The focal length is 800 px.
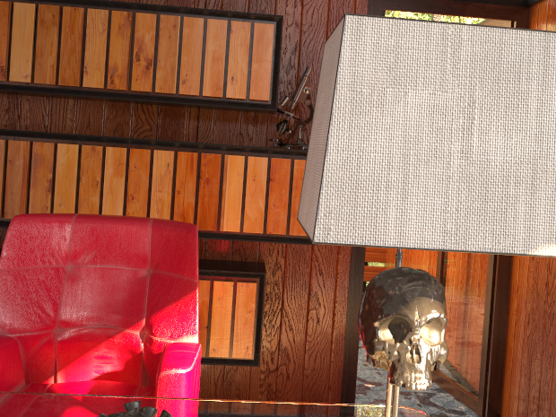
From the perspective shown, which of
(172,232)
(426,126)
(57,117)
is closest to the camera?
(426,126)

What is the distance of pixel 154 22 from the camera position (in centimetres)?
318

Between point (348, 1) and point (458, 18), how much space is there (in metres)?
8.52

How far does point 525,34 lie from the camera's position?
3.09 ft

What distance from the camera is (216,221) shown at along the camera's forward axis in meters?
3.25

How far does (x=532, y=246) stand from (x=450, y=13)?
2.79 metres

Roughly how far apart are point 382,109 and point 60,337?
1758 millimetres

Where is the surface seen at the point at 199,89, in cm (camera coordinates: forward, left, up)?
(322, 32, 48)

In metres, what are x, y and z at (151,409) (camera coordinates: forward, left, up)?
(1.20, 0.19, -0.30)

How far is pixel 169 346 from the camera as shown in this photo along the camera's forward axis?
219 cm

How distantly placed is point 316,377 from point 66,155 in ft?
4.82

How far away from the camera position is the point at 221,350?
3.29m

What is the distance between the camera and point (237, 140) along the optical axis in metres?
3.55

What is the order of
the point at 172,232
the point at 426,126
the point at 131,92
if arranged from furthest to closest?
1. the point at 131,92
2. the point at 172,232
3. the point at 426,126

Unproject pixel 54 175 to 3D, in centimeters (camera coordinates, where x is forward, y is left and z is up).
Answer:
(324, 89, 13)

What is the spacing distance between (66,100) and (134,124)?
0.30m

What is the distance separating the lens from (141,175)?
323 centimetres

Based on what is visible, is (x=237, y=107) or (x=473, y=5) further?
(x=473, y=5)

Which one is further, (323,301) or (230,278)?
(323,301)

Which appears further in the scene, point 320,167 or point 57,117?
point 57,117

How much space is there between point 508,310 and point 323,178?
293cm

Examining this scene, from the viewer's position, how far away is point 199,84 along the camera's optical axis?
321 centimetres

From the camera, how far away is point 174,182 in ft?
10.7
